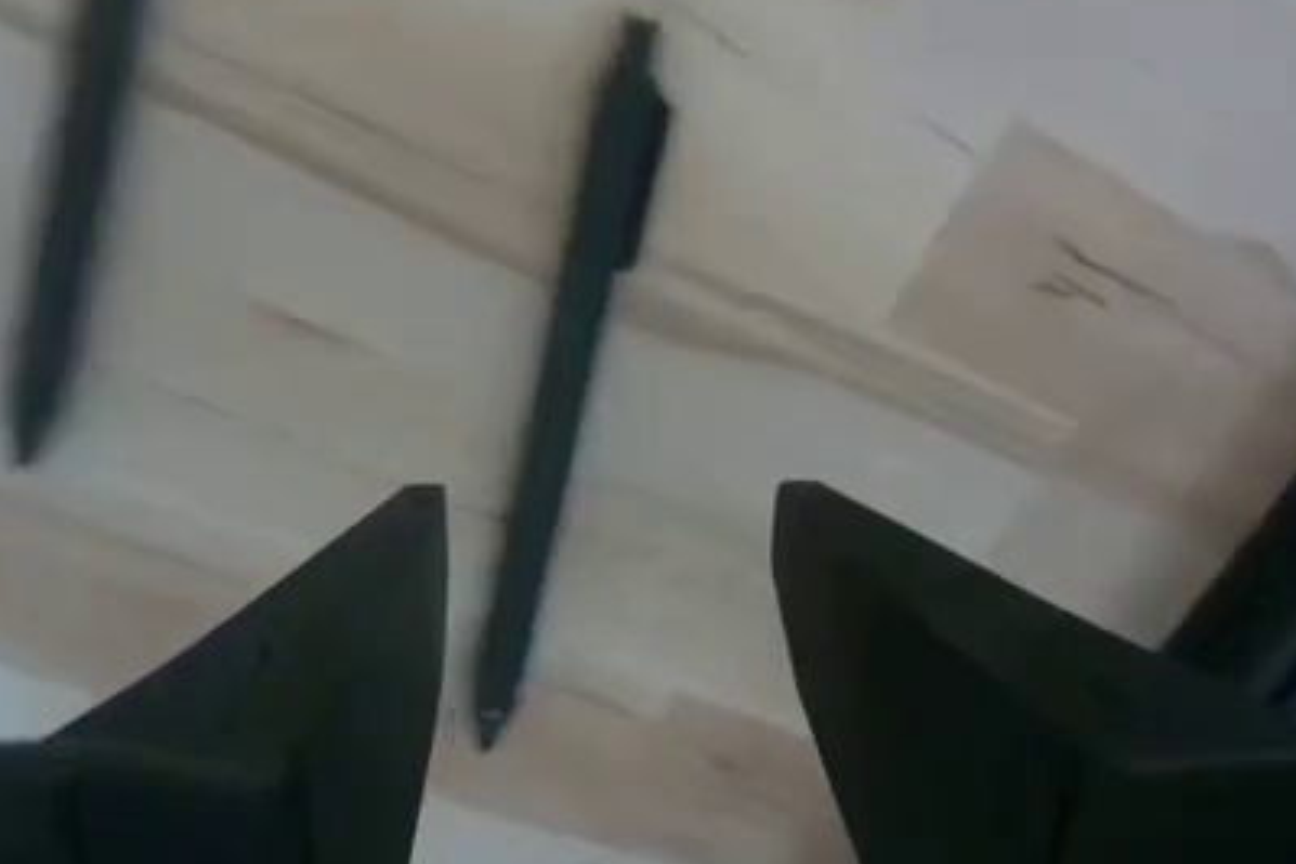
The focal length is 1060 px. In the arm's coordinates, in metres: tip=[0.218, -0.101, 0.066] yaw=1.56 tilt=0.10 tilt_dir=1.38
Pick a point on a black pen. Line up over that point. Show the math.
Black pen: pixel (625, 138)
Spot straight below the gripper: (524, 269)
Gap right in the image ≈ 0.017 m
Gap up in the image ≈ 0.023 m
Image right, in the arm's axes = (cos(yaw), sin(yaw)) = (cos(1.56), sin(1.56)) = (0.011, 1.000)
Image up, in the arm's axes = (-sin(yaw), cos(yaw)) = (-1.000, 0.011)
Move = gap right × image right + gap up × image up = 0.017 × (0.011, 1.000) + 0.023 × (-1.000, 0.011) = (-0.023, 0.017) m
Goal = tip + move = (0.218, -0.101) + (-0.023, 0.017) = (0.195, -0.084) m
Length of the move = √((-0.023)² + 0.017²) = 0.029 m
Lined up to begin with (within 0.02 m)? 0.029 ≥ 0.02, so no
